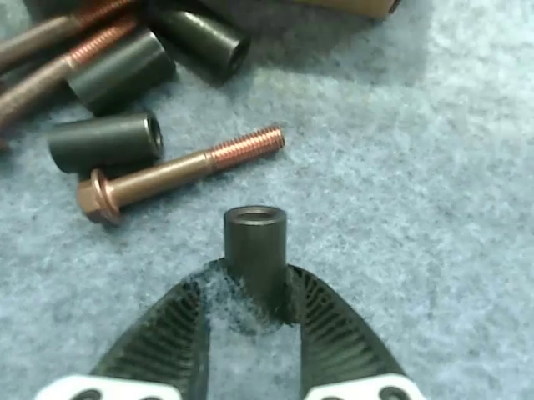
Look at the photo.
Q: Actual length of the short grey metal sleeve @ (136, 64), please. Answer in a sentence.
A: End to end, the short grey metal sleeve @ (136, 64) spans about 34 mm.
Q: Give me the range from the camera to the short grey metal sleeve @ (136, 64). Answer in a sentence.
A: The short grey metal sleeve @ (136, 64) is at a depth of 131 mm.
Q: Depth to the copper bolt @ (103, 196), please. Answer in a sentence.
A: The z-distance from the camera to the copper bolt @ (103, 196) is 127 mm.
